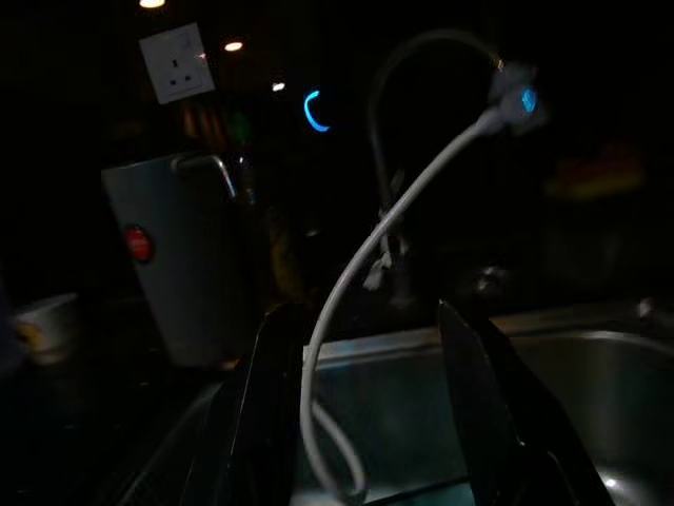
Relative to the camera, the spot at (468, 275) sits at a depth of 52.2 cm.
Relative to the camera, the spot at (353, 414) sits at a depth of 46.5 cm.
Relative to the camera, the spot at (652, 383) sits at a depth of 37.9 cm.
